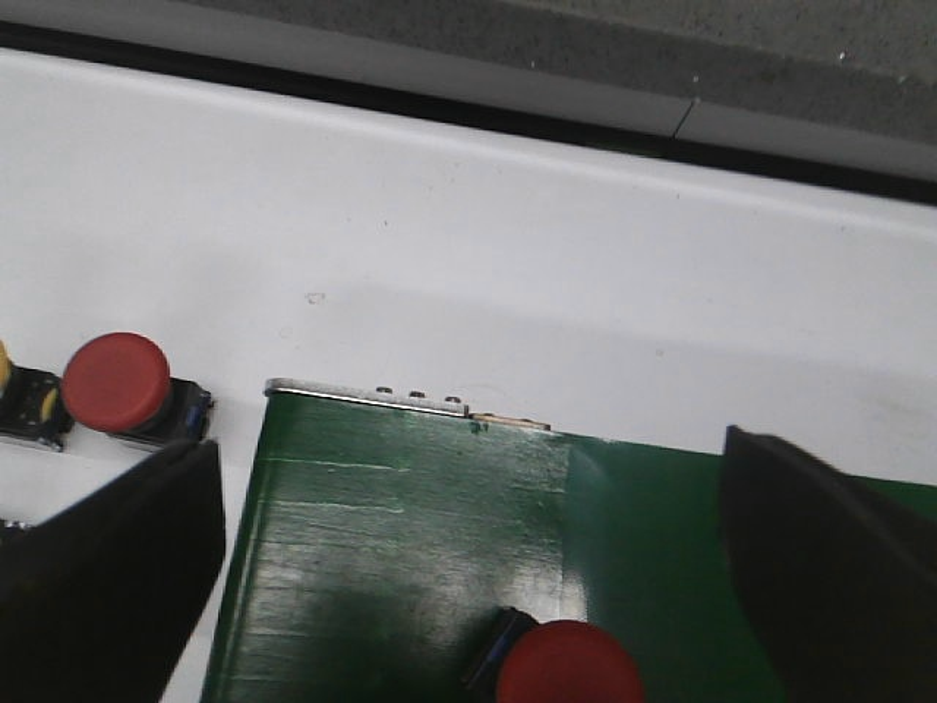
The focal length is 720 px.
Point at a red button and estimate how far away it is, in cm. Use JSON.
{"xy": [114, 380], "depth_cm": 26.5}
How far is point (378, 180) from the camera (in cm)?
39.3
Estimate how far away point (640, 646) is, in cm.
25.7
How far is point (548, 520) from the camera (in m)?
0.269
